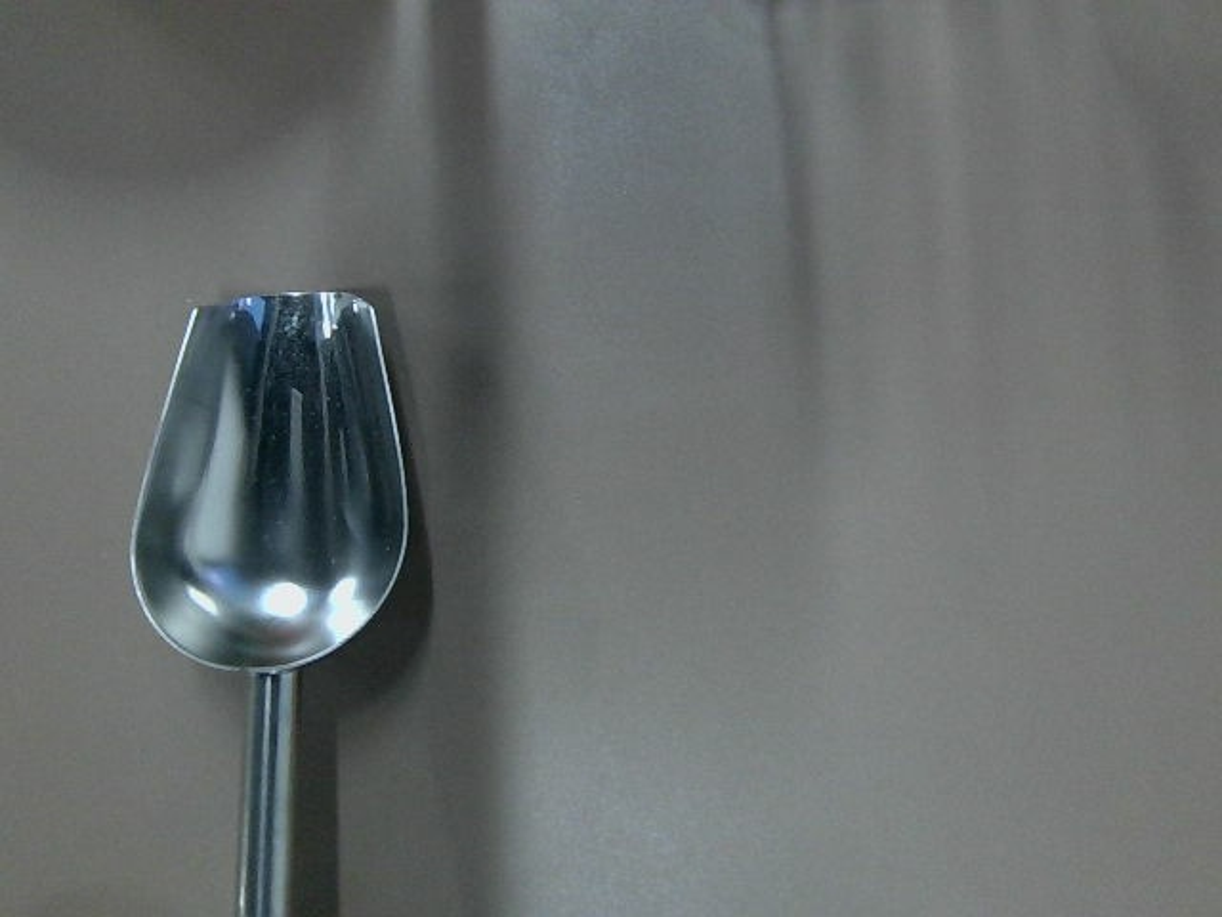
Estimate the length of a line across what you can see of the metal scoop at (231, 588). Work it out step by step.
Actual span ≈ 8.1 cm
Opposite edges: (132, 564), (364, 622)
Span in the image = √((364 - 132)² + (622 - 564)²) = 239 px
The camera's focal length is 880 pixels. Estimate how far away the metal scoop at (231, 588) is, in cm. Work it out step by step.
Depth = focal length · actual span / span in the image = 880 · 8.1 / 239 = 29.8 cm
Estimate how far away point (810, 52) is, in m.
0.36
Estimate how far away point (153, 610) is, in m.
0.30
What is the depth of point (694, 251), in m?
0.35
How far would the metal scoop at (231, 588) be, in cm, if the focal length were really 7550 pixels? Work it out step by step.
Depth = focal length · actual span / span in the image = 7550 · 8.1 / 239 = 255.9 cm
